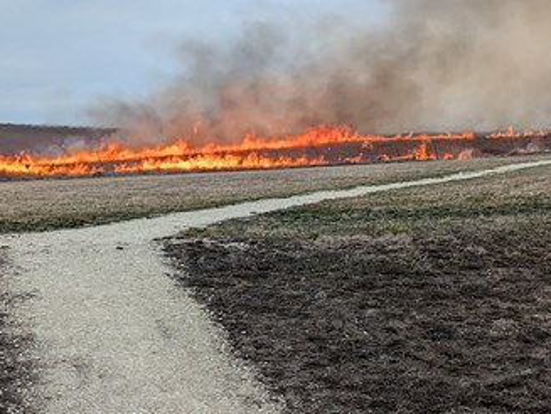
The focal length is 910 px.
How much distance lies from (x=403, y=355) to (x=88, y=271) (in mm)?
7749

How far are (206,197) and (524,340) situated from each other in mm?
23253

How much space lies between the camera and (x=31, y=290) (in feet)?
58.6

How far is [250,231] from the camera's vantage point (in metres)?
25.0

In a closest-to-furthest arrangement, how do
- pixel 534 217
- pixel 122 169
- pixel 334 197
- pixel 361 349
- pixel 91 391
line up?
1. pixel 91 391
2. pixel 361 349
3. pixel 534 217
4. pixel 334 197
5. pixel 122 169

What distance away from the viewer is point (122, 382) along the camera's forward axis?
517 inches

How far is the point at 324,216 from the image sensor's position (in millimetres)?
28895

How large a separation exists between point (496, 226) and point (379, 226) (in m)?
3.13

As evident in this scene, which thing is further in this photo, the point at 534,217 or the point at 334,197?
the point at 334,197

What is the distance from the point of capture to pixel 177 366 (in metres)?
13.9

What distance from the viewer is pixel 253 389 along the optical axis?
13.3m

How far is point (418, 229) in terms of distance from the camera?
24519 mm

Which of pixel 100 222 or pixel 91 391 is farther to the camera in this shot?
pixel 100 222

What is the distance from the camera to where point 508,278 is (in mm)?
19126

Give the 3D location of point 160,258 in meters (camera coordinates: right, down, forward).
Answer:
(-2.67, 1.19, 21.17)

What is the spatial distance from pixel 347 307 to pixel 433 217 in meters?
10.8

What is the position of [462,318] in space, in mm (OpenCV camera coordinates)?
(3363, 2013, 16600)

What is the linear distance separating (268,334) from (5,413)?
5.08 m

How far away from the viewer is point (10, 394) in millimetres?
12661

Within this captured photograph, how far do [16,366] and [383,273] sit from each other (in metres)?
8.51

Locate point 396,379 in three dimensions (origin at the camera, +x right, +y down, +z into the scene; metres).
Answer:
(1.83, 2.60, 13.91)

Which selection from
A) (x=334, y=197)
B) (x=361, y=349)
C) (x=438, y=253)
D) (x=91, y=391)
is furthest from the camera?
(x=334, y=197)

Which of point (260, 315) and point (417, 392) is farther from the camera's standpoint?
point (260, 315)
